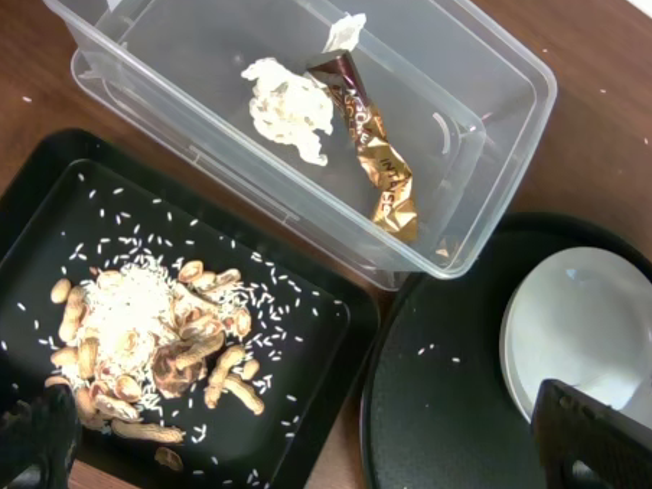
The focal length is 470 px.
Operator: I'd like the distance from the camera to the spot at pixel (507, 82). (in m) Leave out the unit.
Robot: 0.38
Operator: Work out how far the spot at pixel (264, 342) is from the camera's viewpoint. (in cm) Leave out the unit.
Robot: 37
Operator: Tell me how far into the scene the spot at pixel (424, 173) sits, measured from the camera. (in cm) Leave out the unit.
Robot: 42
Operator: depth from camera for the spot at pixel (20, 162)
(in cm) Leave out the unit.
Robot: 33
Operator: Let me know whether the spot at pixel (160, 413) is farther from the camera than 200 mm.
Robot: Yep.
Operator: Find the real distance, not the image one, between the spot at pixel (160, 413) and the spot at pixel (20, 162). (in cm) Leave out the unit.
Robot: 21
